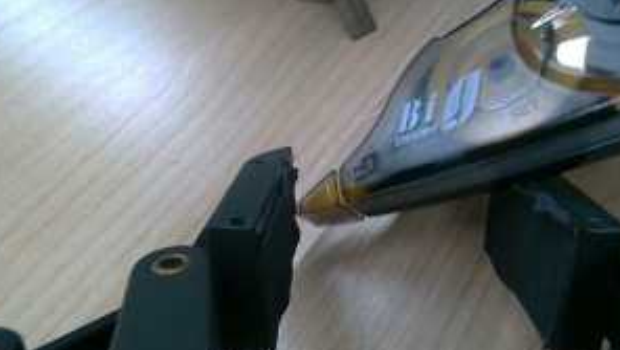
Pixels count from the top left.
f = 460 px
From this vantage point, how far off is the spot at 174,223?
~12.9 cm.

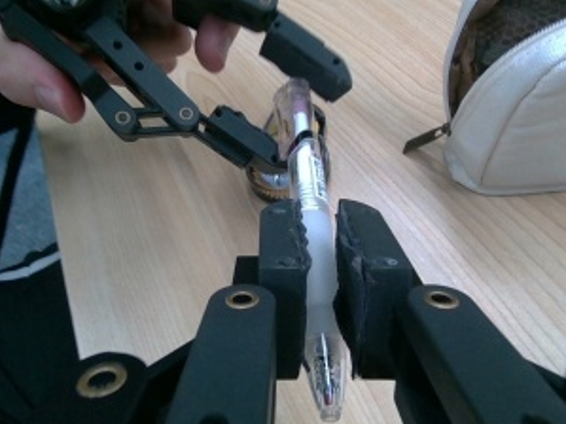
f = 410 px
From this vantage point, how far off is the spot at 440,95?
~26.7 cm.

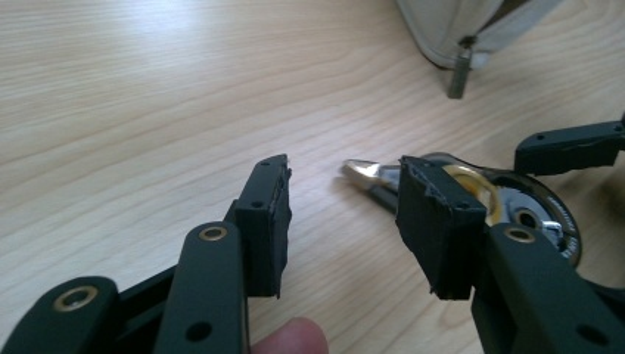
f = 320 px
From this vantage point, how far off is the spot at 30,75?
~11.9 cm.

